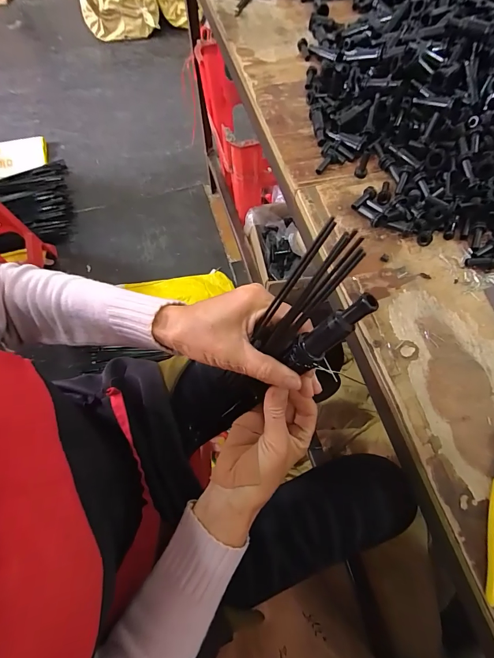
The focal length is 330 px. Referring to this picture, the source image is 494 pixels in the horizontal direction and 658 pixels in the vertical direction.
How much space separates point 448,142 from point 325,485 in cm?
50.0

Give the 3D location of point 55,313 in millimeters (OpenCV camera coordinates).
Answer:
(-192, -10, 344)

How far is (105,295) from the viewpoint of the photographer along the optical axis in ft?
1.042

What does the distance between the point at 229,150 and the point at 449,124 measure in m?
0.632

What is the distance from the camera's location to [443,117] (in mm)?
491

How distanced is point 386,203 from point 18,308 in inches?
18.44

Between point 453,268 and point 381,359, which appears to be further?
point 453,268

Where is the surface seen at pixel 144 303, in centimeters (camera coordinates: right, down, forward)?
(-9.0, -1.8, 30.1)

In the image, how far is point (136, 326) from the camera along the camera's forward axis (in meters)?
0.297

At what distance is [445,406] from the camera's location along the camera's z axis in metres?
0.352

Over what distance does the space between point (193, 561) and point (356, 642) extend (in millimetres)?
567

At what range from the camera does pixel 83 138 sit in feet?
5.396

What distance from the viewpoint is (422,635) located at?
0.671 meters

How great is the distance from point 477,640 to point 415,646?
13.3 centimetres

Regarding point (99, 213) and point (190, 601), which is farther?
point (99, 213)

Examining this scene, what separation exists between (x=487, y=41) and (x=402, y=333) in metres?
0.448

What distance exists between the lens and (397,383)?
1.196 ft

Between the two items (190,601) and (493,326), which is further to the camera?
(493,326)

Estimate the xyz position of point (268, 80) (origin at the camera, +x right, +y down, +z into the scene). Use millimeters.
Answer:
(39, -412, 616)

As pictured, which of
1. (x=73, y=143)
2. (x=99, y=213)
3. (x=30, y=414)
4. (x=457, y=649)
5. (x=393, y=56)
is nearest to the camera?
(x=30, y=414)

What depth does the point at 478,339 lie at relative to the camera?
0.387 meters

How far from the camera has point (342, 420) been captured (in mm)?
1029

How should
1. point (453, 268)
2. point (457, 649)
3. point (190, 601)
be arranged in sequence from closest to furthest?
point (190, 601)
point (453, 268)
point (457, 649)
